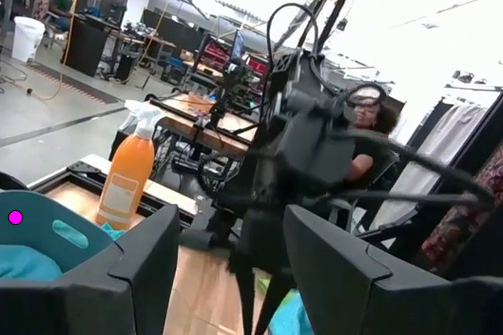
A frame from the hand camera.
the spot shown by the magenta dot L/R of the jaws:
Left
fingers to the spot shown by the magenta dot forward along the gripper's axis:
273 mm
